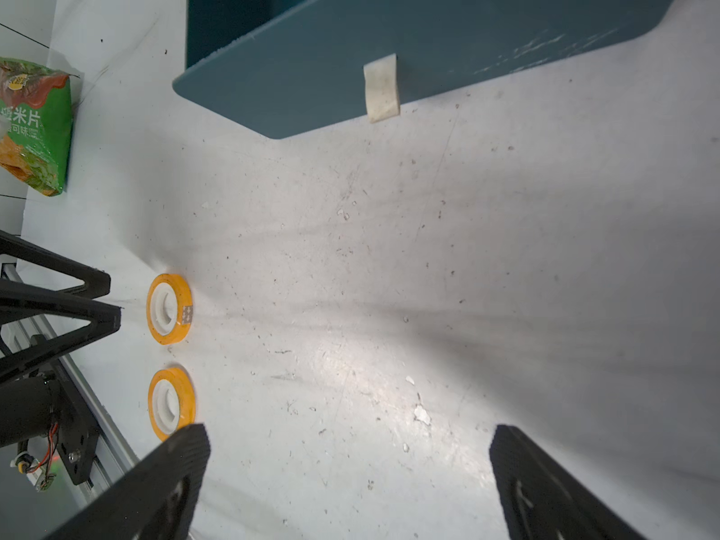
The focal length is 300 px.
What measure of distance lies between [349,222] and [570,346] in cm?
11.3

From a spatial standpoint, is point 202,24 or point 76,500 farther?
point 76,500

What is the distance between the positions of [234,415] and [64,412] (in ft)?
0.881

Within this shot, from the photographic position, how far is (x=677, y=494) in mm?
104

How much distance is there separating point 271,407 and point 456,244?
0.480 feet

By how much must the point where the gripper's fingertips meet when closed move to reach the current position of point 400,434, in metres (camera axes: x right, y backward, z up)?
(0.023, -0.055, -0.025)

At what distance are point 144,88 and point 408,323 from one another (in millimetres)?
324

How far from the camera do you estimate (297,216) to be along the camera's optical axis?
187mm

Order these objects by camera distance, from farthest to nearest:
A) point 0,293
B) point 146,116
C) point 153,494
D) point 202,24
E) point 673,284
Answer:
point 146,116, point 202,24, point 0,293, point 673,284, point 153,494

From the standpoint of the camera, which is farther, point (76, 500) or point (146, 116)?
point (76, 500)

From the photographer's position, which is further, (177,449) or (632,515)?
(632,515)

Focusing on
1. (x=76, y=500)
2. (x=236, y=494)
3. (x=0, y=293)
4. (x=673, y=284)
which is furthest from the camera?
(x=76, y=500)

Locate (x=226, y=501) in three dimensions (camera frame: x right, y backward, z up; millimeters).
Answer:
(-94, -209, -151)

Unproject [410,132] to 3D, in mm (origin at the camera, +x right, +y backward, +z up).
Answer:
(25, -153, 65)

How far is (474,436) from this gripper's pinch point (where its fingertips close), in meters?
0.068

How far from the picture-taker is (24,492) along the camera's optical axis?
38.2cm

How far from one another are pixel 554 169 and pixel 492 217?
28 mm

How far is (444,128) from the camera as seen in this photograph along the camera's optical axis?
0.476ft

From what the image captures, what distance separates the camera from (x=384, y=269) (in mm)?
158

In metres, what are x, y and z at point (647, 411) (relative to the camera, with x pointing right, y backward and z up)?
(0.100, -0.108, -0.046)

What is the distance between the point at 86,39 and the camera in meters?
0.354

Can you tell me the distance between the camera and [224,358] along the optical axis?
0.703ft

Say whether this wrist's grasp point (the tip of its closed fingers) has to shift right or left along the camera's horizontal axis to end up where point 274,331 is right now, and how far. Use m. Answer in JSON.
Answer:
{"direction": "left", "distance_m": 0.052}

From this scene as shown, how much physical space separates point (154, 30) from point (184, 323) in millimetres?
259

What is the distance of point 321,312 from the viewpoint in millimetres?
176

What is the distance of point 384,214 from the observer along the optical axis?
0.520ft

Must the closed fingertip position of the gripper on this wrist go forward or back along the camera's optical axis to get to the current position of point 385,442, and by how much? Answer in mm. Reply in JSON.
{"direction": "forward", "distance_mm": 59}
